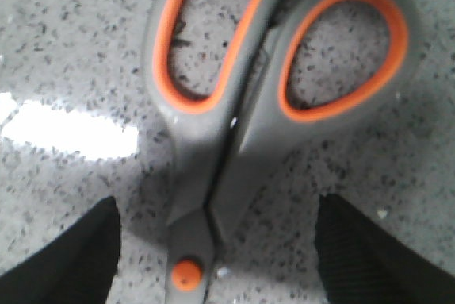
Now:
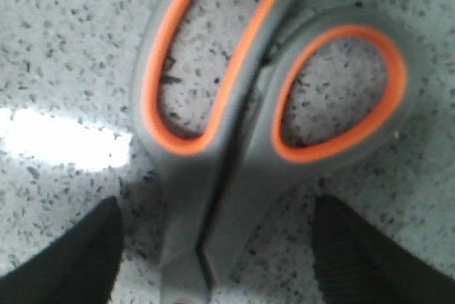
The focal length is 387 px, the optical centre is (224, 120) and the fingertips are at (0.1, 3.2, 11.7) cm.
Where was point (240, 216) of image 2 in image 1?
[246, 174]
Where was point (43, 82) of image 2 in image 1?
[58, 44]
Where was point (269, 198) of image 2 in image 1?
[274, 157]
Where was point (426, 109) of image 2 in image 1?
[428, 74]
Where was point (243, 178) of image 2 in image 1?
[250, 138]
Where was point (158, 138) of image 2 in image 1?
[168, 98]
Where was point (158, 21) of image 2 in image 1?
out of view
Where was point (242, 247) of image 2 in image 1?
[248, 205]
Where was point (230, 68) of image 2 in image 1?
[238, 30]
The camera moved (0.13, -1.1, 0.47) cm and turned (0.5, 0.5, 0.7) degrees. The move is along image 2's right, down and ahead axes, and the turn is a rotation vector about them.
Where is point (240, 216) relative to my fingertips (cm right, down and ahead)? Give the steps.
In image 1: (246, 174)
Lens distortion: small
Without the rotation = (246, 174) rotated by (-0.5, -0.5, -0.7) degrees = (243, 177)
Parallax in y = 177 - 216 = -39 px
Pixels from centre = 177 - 120 = 57 px
Depth = (focal length * move down - pixels from centre * move ahead) / parallax = (387 * (-1.1) - 57 * 0.47) / (-39) = (-425.7 - 26.79) / (-39) = -452.49 / (-39) = 11.6 cm
Right of the camera = (x - centre x) * depth / focal length = (240 - 224) * 11.6 / 387 = 0.5 cm
Down from the camera = (y - centre y) * depth / focal length = (216 - 120) * 11.6 / 387 = 2.9 cm
From the fingertips = (right, down, depth) - fingertips = (0.5, 2.9, 11.6) - (0.1, 3.2, 11.7) = (0.4, -0.3, -0.1) cm
Between the fingers? yes
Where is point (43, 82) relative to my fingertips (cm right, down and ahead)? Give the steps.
In image 1: (58, 44)
Lens distortion: small
Without the rotation = (58, 44) rotated by (-0.5, -0.5, -0.7) degrees = (53, 49)
Parallax in y = 49 - 82 = -33 px
Pixels from centre = 49 - 120 = -71 px
Depth = (focal length * move down - pixels from centre * move ahead) / parallax = (387 * (-1.1) - (-71) * 0.47) / (-33) = (-425.7 - (-33.37)) / (-33) = -392.33 / (-33) = 11.9 cm
Right of the camera = (x - centre x) * depth / focal length = (43 - 224) * 11.9 / 387 = -5.6 cm
Down from the camera = (y - centre y) * depth / focal length = (82 - 120) * 11.9 / 387 = -1.2 cm
From the fingertips = (right, down, depth) - fingertips = (-5.6, -1.2, 11.9) - (0.1, 3.2, 11.7) = (-5.7, -4.4, 0.2) cm
Between the fingers? no
